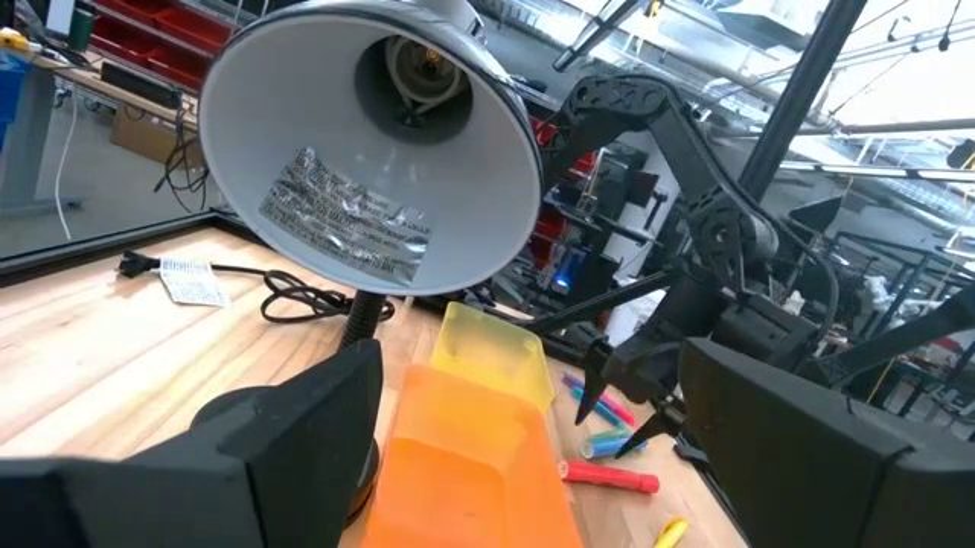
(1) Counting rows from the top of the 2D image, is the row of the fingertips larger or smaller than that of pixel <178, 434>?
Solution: The row number is smaller for the fingertips.
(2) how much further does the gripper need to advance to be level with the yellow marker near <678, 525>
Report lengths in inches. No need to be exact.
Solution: The yellow marker near <678, 525> is 10 in ahead.
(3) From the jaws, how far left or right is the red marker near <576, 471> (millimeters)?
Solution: Something like 72 mm right.
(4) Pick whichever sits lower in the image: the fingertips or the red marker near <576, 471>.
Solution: In the image, the red marker near <576, 471> appears lower than the fingertips.
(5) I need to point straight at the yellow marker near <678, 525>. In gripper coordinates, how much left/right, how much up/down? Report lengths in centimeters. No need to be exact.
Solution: Move the gripper 17 cm right and 32 cm down.
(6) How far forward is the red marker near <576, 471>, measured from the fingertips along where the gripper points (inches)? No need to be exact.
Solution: Estimated 11 in.
